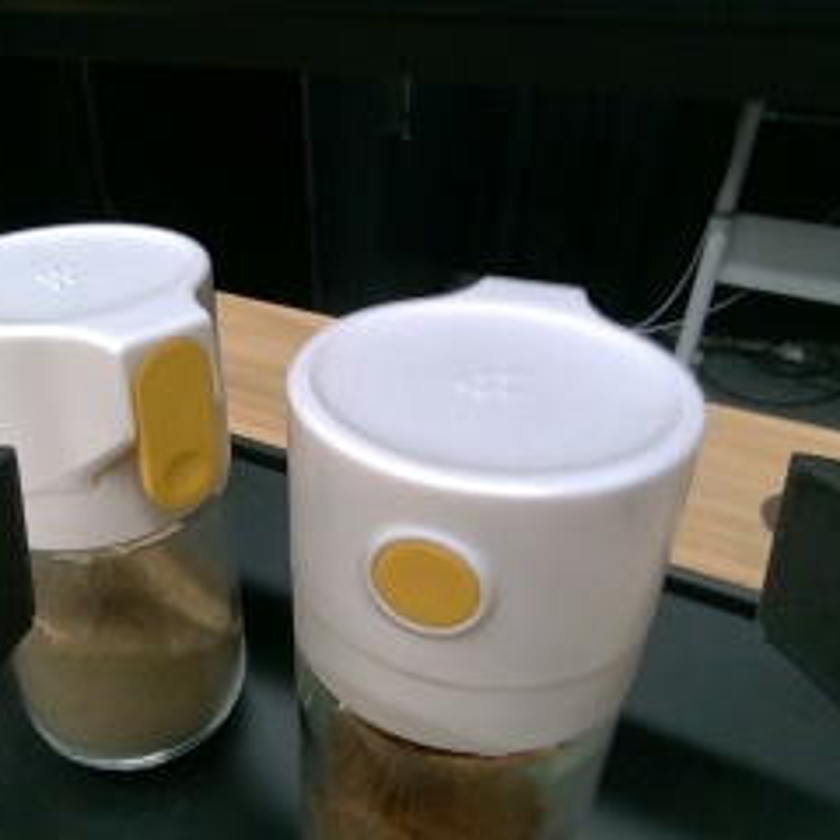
Operator: Project the centers of the round yellow button at (x=425, y=582) and the white-capped jar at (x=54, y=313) onto the image's horizontal axis. Which end of the resulting interval, right or left, comes from the round yellow button at (x=425, y=582)? Return JSON.
Robot: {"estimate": "right"}
Operator: Ranking the objects by how close they appear to the image's bottom edge, closest first, does the round yellow button at (x=425, y=582) rank above the white-capped jar? Return JSON.
Robot: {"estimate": "yes"}
Operator: Turn this picture through a full turn: is the white-capped jar then on the right or left of it? Return JSON.
Robot: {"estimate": "left"}
